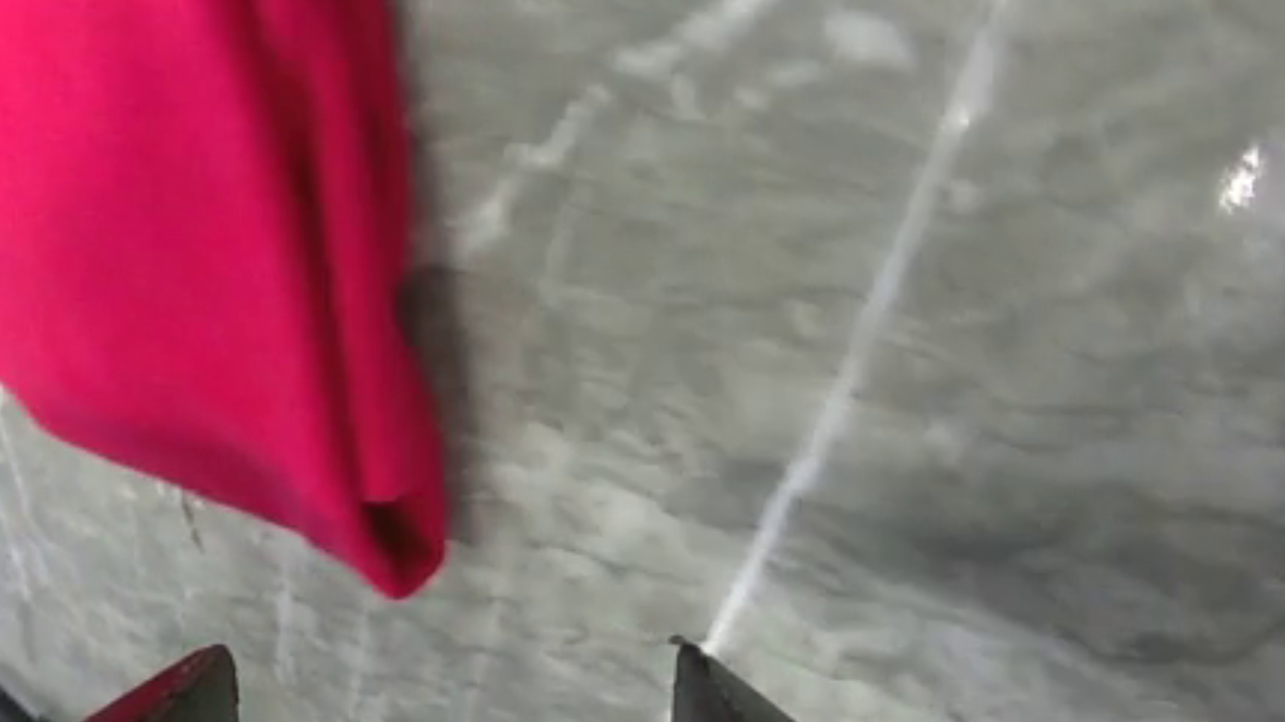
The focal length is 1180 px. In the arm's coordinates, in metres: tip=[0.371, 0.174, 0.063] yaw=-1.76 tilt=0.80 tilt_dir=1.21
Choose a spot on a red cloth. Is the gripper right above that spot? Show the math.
Red cloth: at (93, 46)
Where the gripper would land: (690, 497)
Error right in the picture ~ -0.103 m
Error up in the picture ~ 0.048 m
Picture right, in the arm's axes = (cos(yaw), sin(yaw)) = (cos(-1.76), sin(-1.76)) = (-0.188, -0.982)
Picture up, in the arm's axes = (-sin(yaw), cos(yaw)) = (0.982, -0.188)
Move = error right * picture right + error up * picture up = -0.103 * (-0.188, -0.982) + 0.048 * (0.982, -0.188) = (0.067, 0.092) m
Target = tip + move = (0.371, 0.174) + (0.067, 0.092) = (0.438, 0.266) m
Distance to move = sqrt(0.067**2 + 0.092**2) = 0.114 m
Lined up (within 0.02 m)? 0.114 >= 0.02, so no
